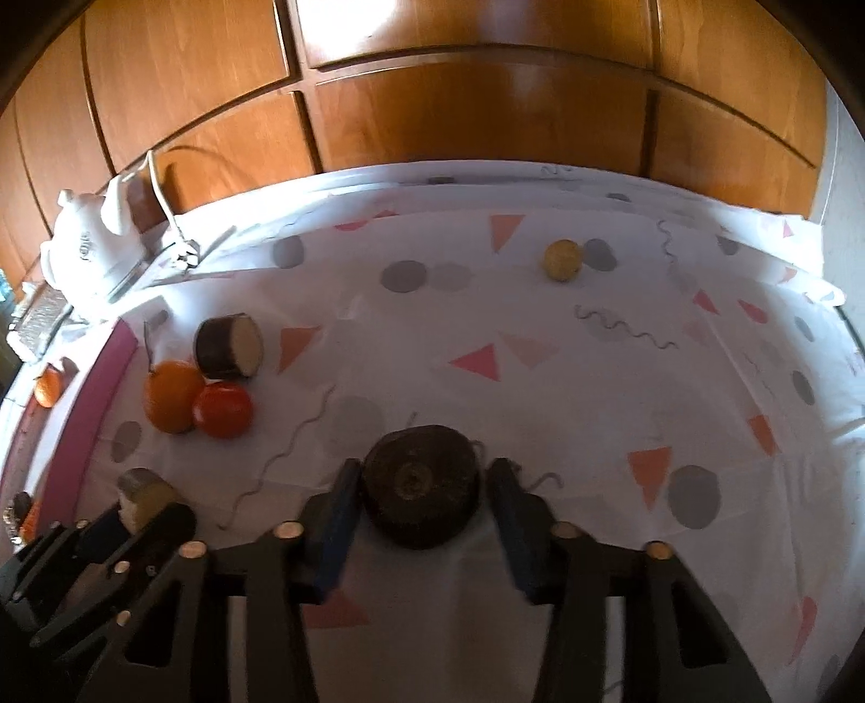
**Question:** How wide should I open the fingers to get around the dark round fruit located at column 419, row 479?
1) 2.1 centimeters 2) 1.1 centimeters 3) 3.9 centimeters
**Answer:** 3

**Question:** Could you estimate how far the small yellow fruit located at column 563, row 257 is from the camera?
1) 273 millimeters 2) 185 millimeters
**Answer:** 2

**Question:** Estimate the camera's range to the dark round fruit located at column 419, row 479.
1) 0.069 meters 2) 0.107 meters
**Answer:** 2

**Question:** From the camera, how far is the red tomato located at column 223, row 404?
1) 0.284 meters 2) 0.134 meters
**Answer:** 2

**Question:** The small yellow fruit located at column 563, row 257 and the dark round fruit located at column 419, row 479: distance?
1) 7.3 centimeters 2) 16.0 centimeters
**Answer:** 2

